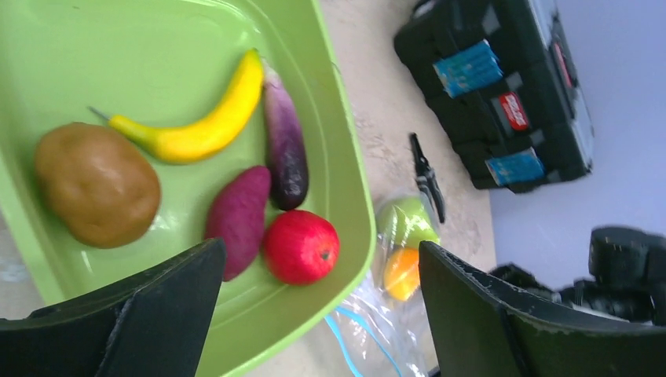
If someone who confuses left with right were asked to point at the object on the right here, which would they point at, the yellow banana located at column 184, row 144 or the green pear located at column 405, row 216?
the yellow banana
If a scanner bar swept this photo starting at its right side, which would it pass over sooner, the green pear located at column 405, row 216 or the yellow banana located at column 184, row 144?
the green pear
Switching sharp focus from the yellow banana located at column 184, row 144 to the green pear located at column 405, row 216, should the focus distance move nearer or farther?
farther
